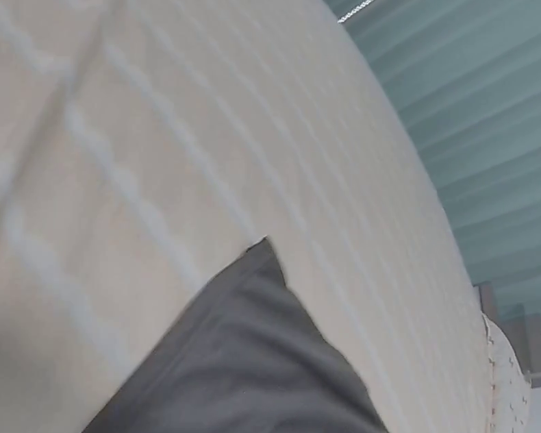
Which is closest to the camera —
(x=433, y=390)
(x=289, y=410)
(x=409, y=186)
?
(x=289, y=410)

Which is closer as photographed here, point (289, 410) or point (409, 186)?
point (289, 410)

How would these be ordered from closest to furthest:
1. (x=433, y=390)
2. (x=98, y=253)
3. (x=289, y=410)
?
1. (x=98, y=253)
2. (x=289, y=410)
3. (x=433, y=390)

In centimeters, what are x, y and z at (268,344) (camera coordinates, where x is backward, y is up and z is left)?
(-24.8, -8.9, -0.2)

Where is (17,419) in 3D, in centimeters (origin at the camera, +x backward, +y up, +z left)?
(-10.9, -8.8, 10.4)

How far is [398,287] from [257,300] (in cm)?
37.5

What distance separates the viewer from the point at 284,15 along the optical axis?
649 millimetres

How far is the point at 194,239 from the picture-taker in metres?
0.237

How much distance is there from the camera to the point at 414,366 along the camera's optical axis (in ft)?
1.752

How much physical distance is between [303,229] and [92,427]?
27.1cm

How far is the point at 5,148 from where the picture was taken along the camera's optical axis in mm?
148

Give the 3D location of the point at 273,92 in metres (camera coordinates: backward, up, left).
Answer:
(-0.438, 0.148, -0.009)

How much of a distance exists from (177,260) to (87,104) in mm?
117

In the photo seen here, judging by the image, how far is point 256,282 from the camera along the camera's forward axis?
0.839 ft

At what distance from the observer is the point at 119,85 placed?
0.771ft

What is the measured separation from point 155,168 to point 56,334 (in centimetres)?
13.0

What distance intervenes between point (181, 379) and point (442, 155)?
1604 mm

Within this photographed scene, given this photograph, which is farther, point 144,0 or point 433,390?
point 433,390

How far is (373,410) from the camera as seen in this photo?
354 millimetres

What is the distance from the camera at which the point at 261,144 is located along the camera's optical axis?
0.360 metres

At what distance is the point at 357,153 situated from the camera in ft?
2.031

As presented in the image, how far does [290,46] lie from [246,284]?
462mm

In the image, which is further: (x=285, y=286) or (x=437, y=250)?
(x=437, y=250)
